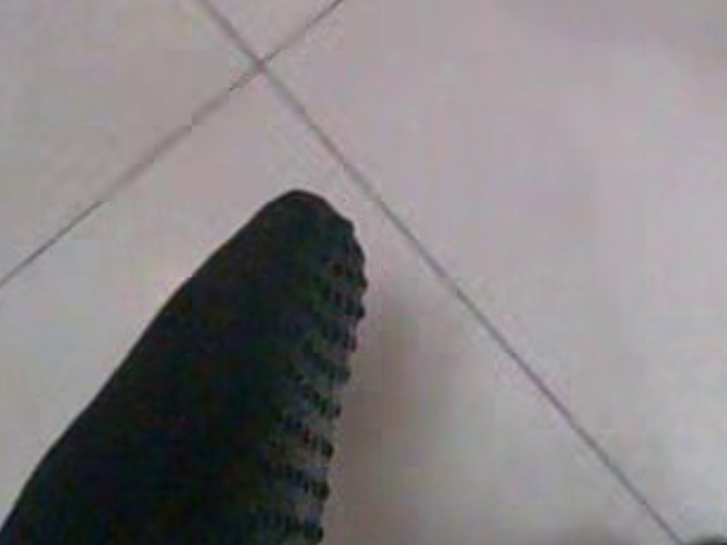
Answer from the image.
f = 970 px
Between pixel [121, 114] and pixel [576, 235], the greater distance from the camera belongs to pixel [121, 114].
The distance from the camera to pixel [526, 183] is 696 mm.
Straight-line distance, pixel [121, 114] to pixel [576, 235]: 384 mm.
